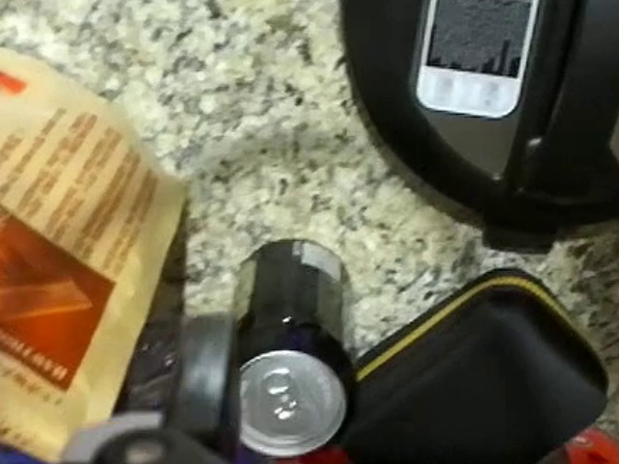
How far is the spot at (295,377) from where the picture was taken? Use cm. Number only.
45.8
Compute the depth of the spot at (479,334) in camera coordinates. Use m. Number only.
0.541
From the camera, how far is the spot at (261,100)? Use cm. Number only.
53.2
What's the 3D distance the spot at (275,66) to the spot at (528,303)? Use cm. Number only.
18.1
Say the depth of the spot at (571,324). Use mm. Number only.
558
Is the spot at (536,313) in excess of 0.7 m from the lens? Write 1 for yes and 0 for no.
0
